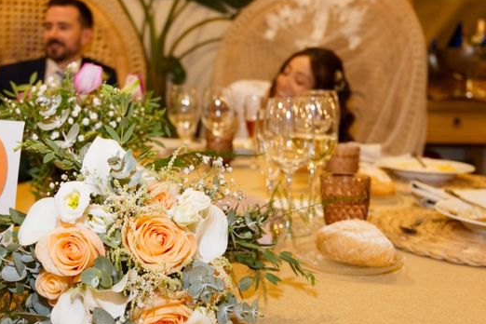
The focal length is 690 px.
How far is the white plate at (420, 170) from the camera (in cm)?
169.6
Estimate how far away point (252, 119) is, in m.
2.125
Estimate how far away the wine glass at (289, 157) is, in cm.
125.5
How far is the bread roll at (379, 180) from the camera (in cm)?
149.8
